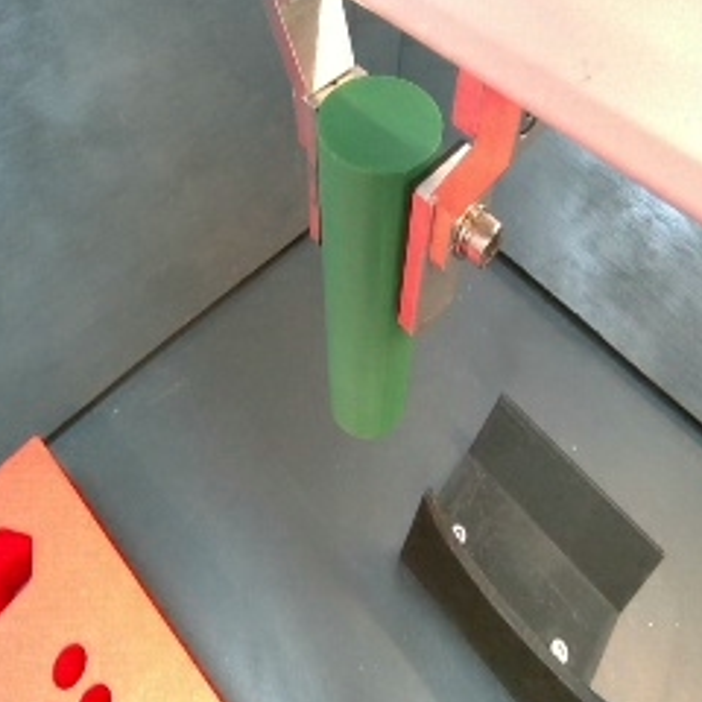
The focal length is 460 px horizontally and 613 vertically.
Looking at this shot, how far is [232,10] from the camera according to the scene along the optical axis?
14.37 inches

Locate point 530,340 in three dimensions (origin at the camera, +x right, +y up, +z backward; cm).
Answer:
(15.3, 0.7, -39.1)

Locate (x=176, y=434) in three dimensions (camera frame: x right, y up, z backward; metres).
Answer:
(-0.125, -0.045, -0.326)

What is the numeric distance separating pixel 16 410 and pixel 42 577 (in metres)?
0.111

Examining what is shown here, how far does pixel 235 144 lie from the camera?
37.3cm

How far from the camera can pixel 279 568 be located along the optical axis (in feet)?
0.953

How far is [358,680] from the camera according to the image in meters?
0.266

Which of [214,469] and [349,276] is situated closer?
[349,276]

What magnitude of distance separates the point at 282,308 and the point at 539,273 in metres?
0.228

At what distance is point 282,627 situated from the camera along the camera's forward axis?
275 mm

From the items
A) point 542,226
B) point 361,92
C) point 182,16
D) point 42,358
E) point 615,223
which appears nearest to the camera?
point 361,92

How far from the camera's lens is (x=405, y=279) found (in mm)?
132

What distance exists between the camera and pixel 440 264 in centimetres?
12.2

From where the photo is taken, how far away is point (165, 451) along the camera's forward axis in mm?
320

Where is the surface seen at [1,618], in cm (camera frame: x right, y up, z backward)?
(-17.1, -9.8, -22.1)

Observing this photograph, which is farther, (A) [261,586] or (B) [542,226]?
(B) [542,226]

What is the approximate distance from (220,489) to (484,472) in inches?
7.22

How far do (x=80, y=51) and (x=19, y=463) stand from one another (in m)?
0.208

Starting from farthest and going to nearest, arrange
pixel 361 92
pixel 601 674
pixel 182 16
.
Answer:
pixel 182 16
pixel 601 674
pixel 361 92

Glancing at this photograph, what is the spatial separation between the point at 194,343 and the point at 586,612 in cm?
31.0

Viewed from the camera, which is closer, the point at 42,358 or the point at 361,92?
the point at 361,92

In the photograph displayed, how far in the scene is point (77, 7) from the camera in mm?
306

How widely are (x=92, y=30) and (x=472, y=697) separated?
406 mm
